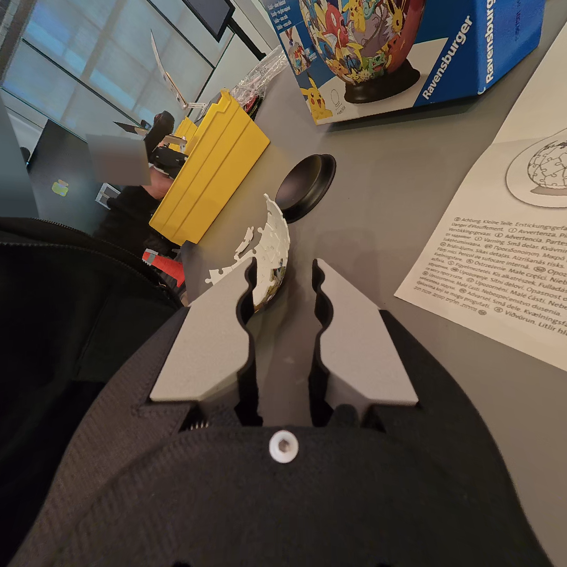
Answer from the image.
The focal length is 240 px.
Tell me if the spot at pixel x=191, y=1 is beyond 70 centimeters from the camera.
Yes.
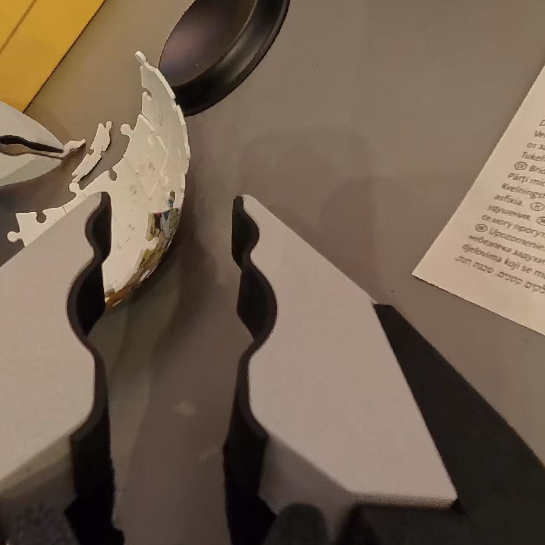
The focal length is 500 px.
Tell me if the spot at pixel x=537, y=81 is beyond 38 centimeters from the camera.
No.
